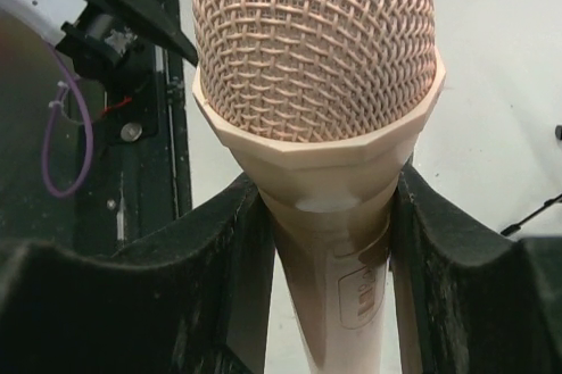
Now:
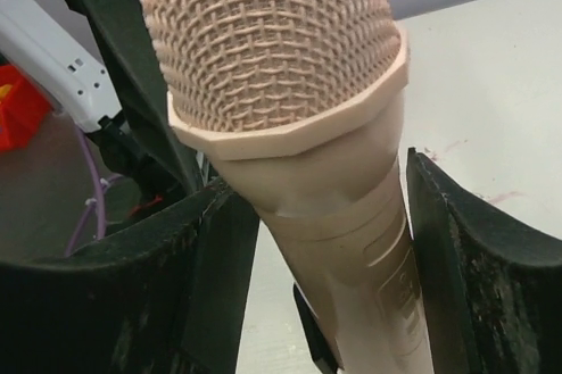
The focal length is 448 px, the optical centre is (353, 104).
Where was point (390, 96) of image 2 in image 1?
moved
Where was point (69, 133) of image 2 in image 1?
[7, 35]
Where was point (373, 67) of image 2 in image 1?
moved
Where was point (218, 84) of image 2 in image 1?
moved
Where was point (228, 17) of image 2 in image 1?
moved
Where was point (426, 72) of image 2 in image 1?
out of view
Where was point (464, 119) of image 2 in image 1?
hidden
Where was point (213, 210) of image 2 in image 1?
on the gripper
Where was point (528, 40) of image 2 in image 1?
out of view
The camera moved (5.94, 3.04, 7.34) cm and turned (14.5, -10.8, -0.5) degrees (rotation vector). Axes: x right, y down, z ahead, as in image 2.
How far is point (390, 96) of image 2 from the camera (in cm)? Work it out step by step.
Match in image 1: it moved, so can't triangulate
Depth by eye ≈ 9.0 cm
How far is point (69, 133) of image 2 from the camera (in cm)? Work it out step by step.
Match in image 1: (7, 35)
Lens distortion: too large to triangulate
Depth by eye ≈ 75.7 cm
